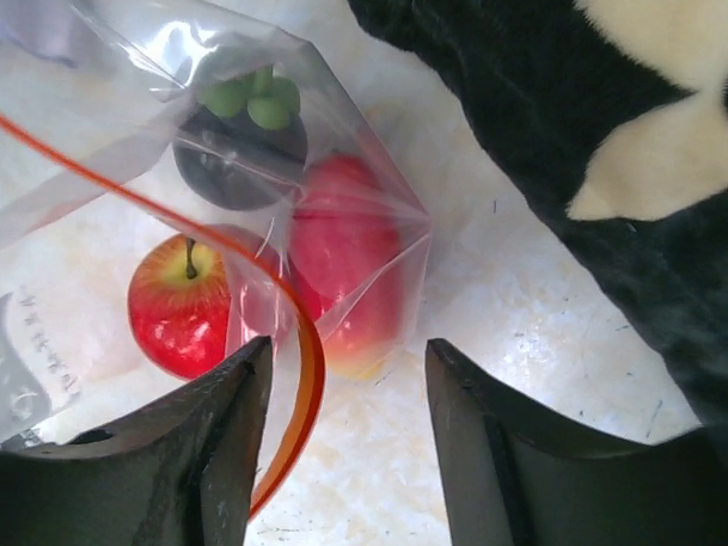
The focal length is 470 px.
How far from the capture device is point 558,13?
13.6cm

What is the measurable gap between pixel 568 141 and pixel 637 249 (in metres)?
0.052

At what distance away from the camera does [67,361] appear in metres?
0.350

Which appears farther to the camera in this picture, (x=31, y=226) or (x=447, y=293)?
(x=31, y=226)

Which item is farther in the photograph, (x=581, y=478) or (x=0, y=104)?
(x=0, y=104)

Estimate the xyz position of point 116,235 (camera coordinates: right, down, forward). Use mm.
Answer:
(-174, -26, 326)

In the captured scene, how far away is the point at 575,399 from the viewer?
0.901 feet

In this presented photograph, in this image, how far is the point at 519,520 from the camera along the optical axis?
0.067 m

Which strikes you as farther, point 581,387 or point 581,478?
point 581,387

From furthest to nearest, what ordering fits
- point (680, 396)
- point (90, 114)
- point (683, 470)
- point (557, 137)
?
point (90, 114), point (680, 396), point (557, 137), point (683, 470)

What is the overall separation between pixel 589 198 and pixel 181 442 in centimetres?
17.5

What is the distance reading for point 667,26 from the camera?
0.118m

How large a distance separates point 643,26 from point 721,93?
0.088 feet

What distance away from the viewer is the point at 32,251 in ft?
1.124

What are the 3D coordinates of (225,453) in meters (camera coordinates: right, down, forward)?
(-0.028, 0.036, 0.094)

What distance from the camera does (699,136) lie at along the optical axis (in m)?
0.133

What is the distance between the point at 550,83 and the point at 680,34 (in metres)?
0.047

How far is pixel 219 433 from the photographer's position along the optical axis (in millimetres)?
90

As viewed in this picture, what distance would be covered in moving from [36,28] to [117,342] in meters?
0.209

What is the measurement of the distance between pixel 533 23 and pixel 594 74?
0.083 ft

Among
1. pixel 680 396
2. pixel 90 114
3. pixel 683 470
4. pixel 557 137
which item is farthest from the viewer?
pixel 90 114

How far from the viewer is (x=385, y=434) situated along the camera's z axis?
303 millimetres

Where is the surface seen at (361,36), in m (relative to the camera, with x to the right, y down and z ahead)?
(-0.001, -0.138, 0.272)
